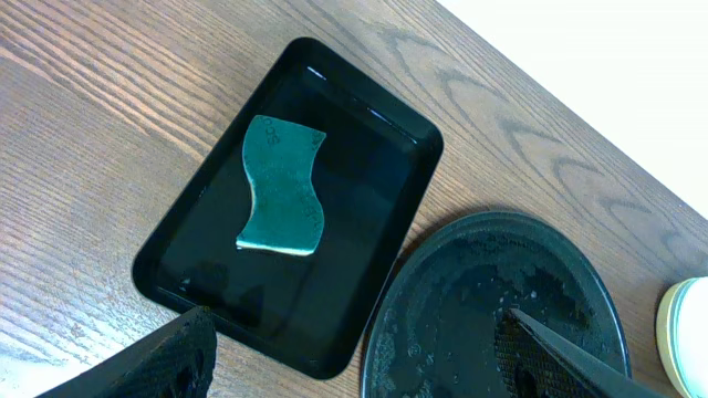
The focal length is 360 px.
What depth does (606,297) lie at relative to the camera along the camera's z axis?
17.95 inches

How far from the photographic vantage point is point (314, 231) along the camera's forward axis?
31.9 cm

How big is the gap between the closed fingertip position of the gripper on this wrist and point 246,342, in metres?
0.24

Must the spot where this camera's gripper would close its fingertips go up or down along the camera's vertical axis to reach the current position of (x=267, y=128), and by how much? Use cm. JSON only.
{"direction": "up", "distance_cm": 9.6}

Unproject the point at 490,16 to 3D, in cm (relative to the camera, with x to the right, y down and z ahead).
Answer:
(17.1, -23.5, 45.6)

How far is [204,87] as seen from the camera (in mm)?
337

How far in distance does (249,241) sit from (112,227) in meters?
0.11

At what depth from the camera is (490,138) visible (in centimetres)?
45.8

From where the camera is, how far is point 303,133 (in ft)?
1.08

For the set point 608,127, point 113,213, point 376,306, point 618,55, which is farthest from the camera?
point 608,127

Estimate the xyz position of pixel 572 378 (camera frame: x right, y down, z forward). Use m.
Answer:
(0.042, 0.034, 0.068)

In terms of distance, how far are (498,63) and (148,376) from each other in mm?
529

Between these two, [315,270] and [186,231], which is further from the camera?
[315,270]

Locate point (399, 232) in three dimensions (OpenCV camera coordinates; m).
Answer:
(0.042, 0.032, 0.352)

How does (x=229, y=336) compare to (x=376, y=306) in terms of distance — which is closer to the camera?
(x=229, y=336)

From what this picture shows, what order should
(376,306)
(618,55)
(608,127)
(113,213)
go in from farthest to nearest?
(608,127), (618,55), (376,306), (113,213)

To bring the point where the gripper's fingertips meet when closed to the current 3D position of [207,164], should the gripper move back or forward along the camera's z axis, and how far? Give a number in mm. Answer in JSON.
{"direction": "forward", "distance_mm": 201}

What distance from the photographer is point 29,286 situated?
0.26 meters

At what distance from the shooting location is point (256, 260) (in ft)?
1.06

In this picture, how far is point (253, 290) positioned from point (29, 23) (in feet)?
0.95

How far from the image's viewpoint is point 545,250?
17.51 inches

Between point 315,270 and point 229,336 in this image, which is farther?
point 315,270

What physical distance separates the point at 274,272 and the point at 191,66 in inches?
8.21

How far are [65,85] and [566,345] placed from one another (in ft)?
1.26

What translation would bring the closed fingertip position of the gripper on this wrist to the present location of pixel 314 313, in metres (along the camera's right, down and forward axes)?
(-0.038, 0.072, 0.239)

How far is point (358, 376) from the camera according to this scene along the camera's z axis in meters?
0.34

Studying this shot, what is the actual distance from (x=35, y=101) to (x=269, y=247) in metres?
0.22
